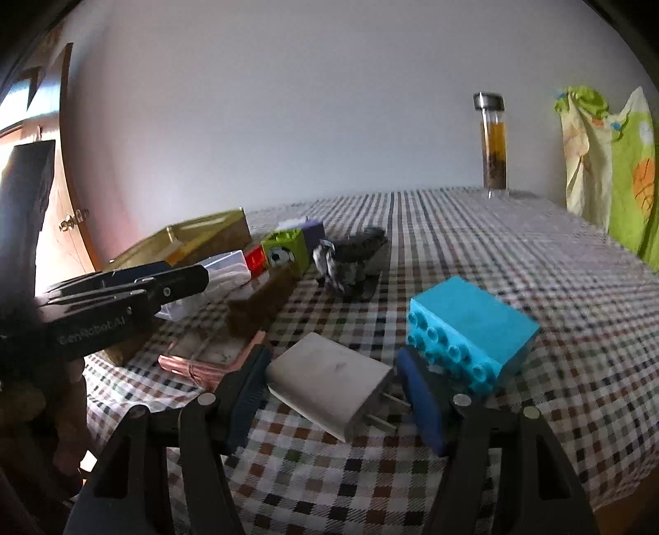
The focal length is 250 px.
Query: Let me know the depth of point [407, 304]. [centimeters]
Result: 17.0
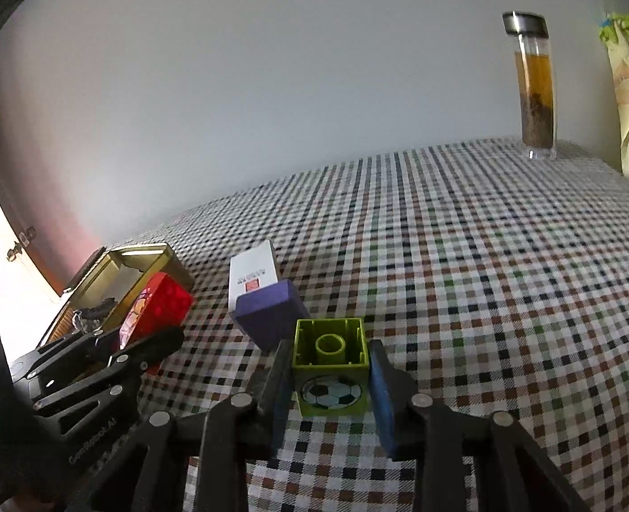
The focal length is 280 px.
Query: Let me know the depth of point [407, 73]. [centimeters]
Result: 31.3
